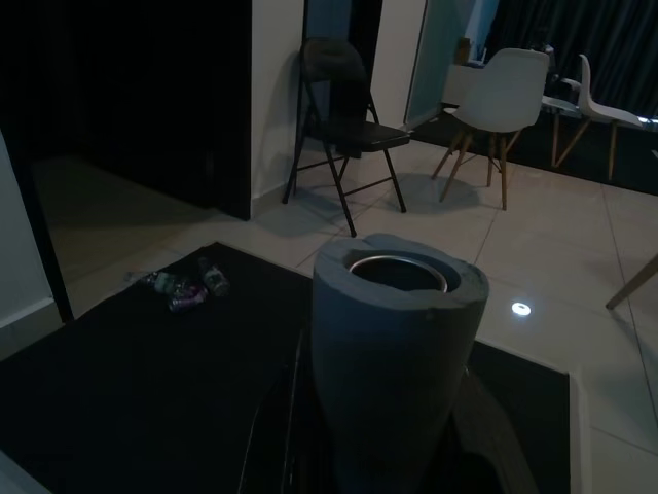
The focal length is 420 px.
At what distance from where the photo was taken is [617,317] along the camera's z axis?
5.355 ft

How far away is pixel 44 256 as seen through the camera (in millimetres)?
1150

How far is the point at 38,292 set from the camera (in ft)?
3.856

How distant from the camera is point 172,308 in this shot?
1363 millimetres

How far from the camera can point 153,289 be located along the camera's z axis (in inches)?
57.44

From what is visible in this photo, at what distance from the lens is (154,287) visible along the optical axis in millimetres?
1455
